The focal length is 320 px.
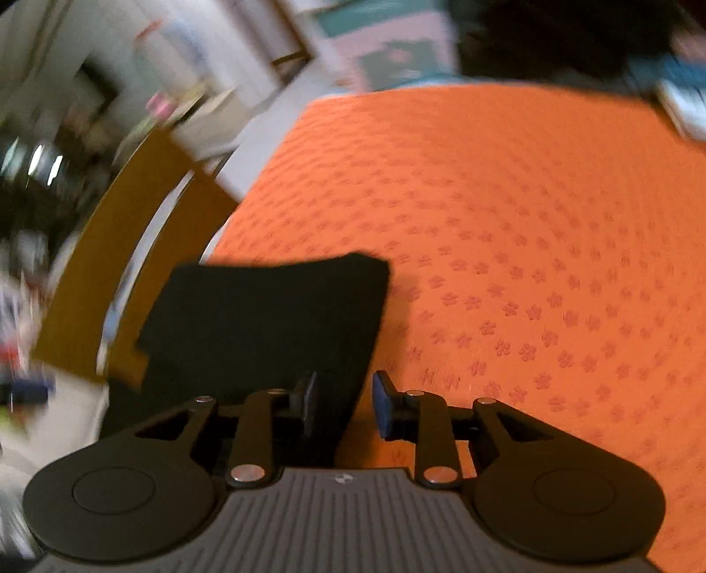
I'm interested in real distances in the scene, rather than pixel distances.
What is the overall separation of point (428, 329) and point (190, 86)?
11.432 feet

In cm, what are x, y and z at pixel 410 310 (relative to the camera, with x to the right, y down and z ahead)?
(5.2, 0.1, 24.3)

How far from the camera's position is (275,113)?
7.644 feet

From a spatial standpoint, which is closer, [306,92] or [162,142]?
[162,142]

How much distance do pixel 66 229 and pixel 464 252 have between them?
14.776 ft

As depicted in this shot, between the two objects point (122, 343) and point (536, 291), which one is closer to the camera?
point (536, 291)

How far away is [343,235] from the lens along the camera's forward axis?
304mm

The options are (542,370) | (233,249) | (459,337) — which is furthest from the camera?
(233,249)

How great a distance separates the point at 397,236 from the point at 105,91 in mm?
4334

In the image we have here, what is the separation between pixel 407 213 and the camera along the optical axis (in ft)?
0.94

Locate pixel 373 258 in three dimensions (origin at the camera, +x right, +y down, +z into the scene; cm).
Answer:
(2.5, -3.8, 25.2)

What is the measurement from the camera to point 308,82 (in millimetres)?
2425

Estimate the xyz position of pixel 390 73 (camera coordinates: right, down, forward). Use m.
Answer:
(0.071, -0.340, 0.385)

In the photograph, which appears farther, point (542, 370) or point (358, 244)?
point (358, 244)

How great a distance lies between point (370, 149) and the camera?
1.144ft

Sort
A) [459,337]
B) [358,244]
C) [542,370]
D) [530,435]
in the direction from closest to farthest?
[530,435] < [542,370] < [459,337] < [358,244]

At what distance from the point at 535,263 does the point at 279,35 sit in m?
3.78

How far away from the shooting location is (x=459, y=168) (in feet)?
0.94

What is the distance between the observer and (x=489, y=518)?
0.04m

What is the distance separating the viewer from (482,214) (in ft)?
0.84

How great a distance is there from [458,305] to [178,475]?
0.706ft

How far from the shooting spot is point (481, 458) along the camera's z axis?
3.00 inches

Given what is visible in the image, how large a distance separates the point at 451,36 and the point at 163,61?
328.2 cm
